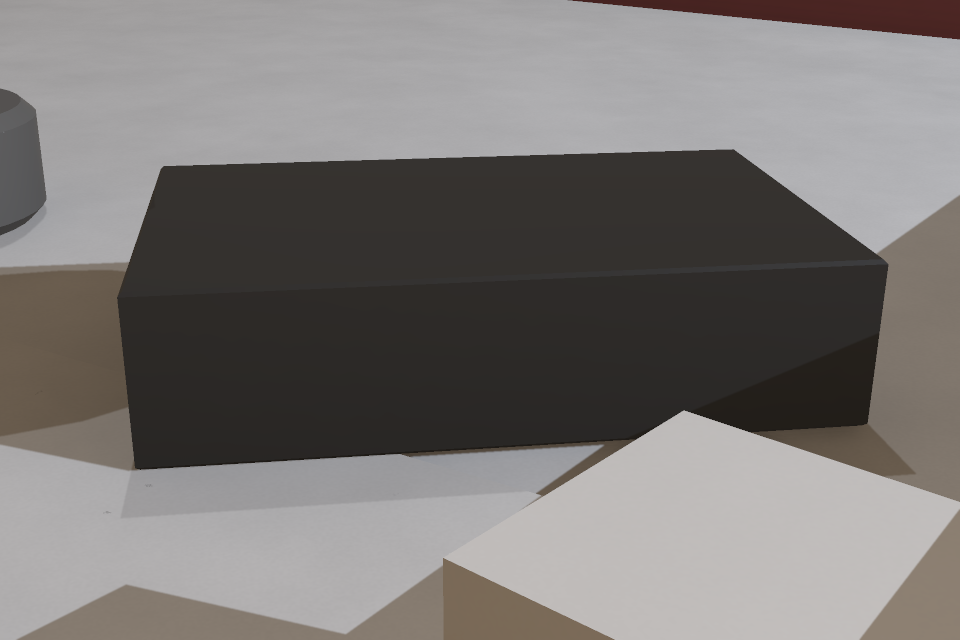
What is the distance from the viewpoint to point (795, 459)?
0.484ft

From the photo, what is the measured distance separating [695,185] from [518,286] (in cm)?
7.6

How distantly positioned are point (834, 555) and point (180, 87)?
504mm

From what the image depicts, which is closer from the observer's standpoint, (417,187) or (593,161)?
(417,187)

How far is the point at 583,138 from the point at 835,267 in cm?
26.1

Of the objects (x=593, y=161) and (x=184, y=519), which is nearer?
(x=184, y=519)

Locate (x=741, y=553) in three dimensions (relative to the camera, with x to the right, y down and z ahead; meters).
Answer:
(0.026, 0.024, 0.129)

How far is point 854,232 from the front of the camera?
0.385 m

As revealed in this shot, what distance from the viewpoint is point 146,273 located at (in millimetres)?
235

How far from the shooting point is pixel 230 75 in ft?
2.005

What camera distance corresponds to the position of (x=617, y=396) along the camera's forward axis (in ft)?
0.810

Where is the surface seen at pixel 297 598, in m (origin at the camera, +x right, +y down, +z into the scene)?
(-0.029, 0.044, 0.200)

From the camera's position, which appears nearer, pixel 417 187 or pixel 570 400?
pixel 570 400

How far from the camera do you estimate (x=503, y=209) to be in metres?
0.275

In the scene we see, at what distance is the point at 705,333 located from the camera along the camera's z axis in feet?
0.803

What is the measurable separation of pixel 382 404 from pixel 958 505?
0.408ft

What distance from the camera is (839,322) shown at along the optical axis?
248 mm
